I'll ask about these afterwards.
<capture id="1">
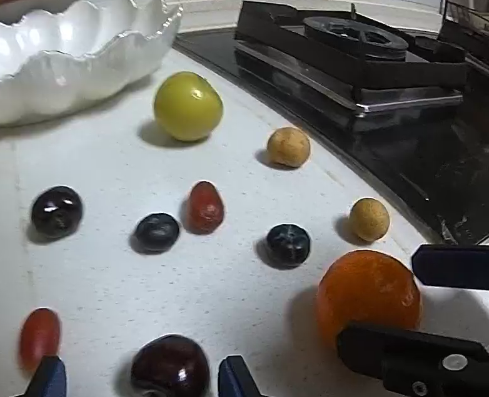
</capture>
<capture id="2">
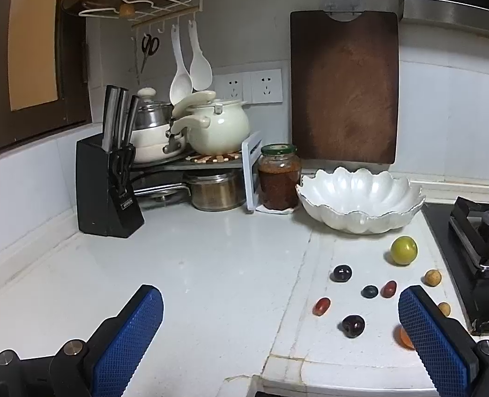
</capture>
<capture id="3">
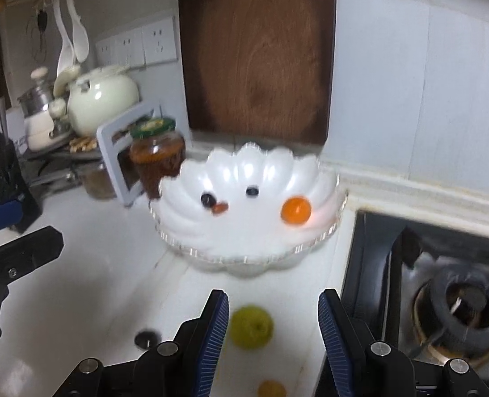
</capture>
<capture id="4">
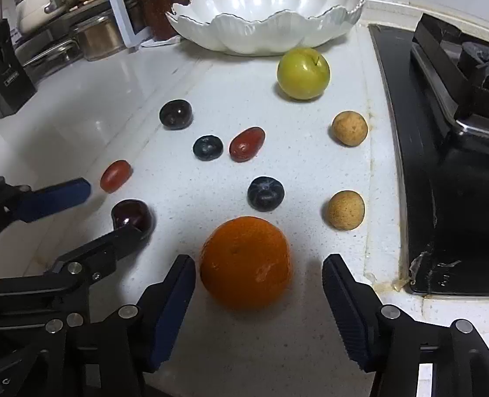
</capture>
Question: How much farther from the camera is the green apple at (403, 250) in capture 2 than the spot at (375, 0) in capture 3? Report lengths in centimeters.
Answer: 10.8

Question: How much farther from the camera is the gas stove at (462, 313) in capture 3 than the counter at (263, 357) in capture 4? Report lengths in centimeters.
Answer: 9.6

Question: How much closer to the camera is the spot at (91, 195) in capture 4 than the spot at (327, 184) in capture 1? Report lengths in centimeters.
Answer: 4.1

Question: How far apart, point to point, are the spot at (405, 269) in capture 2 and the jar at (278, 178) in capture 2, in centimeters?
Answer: 33.8

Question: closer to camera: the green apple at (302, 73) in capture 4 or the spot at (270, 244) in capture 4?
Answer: spot at (270, 244) in capture 4

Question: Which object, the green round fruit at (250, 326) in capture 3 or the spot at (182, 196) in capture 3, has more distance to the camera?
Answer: spot at (182, 196) in capture 3

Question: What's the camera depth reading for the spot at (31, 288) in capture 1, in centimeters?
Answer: 15.9

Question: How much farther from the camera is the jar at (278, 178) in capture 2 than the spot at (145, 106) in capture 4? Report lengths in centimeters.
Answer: 36.5

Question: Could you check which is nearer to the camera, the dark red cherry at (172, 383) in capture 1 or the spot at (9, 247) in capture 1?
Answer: dark red cherry at (172, 383) in capture 1

